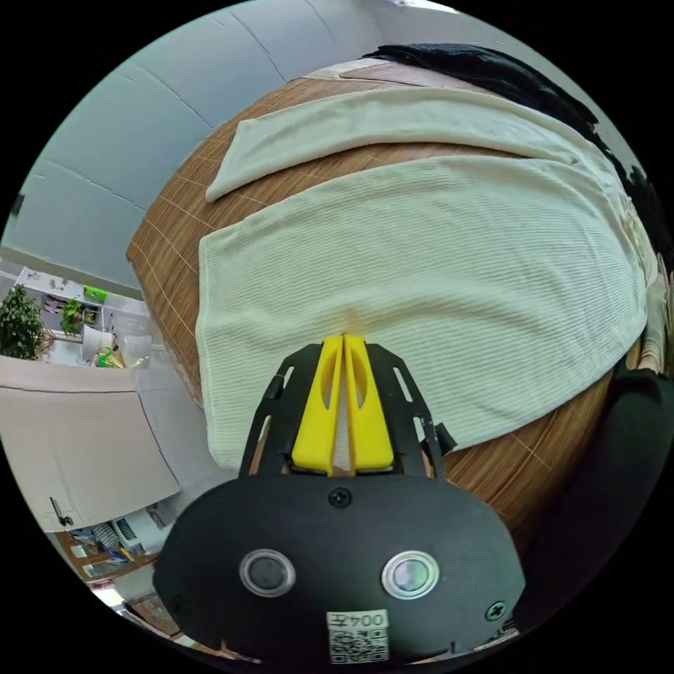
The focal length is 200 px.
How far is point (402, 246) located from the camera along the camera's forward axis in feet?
0.639

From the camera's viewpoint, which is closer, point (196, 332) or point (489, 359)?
point (489, 359)

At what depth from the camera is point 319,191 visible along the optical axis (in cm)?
21.3

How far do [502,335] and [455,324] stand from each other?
5.8cm

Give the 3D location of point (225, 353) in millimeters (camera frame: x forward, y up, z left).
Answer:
(221, -12, 142)

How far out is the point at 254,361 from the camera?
8.37 inches

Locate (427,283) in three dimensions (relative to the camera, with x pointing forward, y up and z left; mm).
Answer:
(188, 62, -90)

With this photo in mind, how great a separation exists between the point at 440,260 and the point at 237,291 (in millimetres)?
243

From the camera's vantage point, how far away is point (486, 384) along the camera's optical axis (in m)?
0.169

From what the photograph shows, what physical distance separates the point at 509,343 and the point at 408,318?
11.9 cm

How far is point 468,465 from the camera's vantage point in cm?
17.3

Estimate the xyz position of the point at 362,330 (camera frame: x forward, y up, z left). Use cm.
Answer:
(19.5, 1.3, -2.2)

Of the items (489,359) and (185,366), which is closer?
(489,359)

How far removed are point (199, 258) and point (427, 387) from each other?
0.363 meters

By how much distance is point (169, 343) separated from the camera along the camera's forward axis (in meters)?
0.264

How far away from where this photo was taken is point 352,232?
0.206 metres

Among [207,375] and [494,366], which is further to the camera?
[207,375]

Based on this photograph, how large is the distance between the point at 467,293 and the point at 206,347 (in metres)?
0.318

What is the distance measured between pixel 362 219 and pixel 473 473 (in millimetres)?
326

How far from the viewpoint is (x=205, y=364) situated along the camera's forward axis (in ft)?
0.733

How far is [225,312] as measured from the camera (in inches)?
8.99
